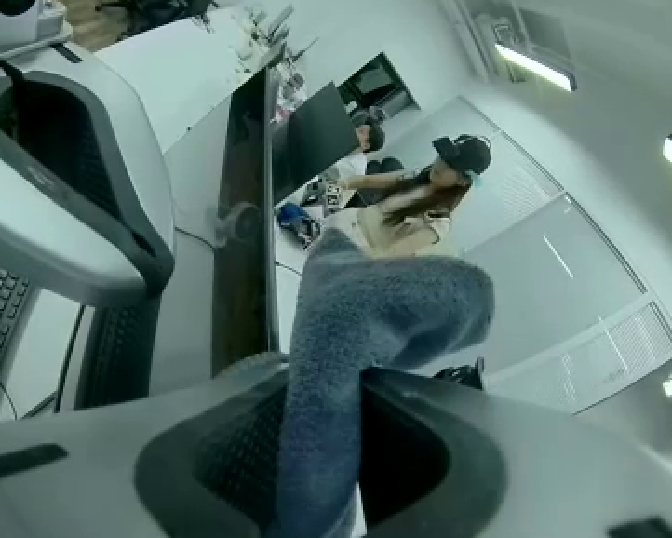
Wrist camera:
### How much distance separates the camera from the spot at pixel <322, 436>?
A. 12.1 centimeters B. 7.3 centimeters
B. 7.3 centimeters

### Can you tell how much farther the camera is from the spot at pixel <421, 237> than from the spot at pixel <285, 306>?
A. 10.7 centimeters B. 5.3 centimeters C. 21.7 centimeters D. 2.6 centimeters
C. 21.7 centimeters

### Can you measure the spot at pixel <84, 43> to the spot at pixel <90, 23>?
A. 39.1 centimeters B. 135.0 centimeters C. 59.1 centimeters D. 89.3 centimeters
A. 39.1 centimeters

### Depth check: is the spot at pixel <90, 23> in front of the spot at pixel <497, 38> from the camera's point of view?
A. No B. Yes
B. Yes

